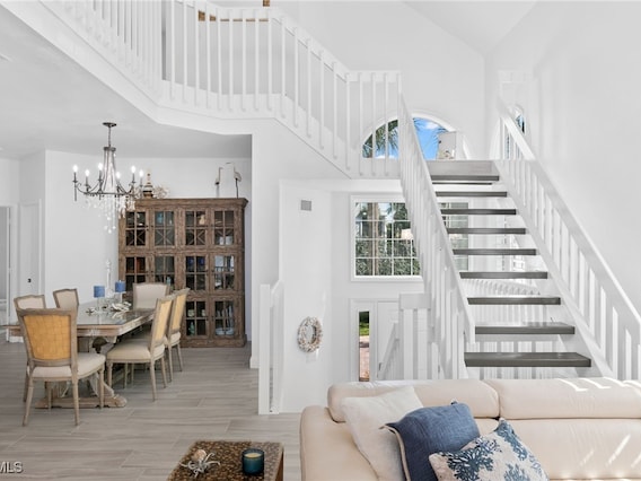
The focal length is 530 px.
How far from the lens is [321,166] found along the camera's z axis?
637cm

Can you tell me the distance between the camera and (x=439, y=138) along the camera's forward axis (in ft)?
24.5

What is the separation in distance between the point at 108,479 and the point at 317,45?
504cm

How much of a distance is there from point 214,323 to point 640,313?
17.7 ft

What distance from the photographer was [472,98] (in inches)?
315

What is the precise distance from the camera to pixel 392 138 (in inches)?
315

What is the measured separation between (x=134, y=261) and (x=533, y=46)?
5935 mm

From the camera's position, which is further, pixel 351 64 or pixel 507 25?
pixel 351 64

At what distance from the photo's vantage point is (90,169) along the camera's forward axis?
7876 mm

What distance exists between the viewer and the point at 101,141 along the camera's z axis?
6.86 metres

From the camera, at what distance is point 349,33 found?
805cm

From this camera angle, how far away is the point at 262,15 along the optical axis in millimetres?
6144

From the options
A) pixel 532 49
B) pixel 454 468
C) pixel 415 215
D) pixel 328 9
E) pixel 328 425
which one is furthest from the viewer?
pixel 328 9

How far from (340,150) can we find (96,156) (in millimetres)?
3927

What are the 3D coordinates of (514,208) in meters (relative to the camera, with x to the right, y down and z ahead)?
(1.94, -0.32, 5.39)

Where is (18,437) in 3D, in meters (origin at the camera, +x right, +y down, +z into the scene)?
(-2.30, 1.50, 3.98)

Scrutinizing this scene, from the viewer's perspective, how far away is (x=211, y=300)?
7.63m

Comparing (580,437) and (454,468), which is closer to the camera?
(454,468)

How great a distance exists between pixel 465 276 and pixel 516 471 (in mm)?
2470

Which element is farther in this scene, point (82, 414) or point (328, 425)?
point (82, 414)

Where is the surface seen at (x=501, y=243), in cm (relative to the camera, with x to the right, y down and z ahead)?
(224, 3, 664)

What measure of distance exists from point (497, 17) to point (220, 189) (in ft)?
14.7

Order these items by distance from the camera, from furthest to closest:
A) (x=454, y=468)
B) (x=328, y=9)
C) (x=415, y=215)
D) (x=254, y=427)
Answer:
(x=328, y=9), (x=415, y=215), (x=254, y=427), (x=454, y=468)
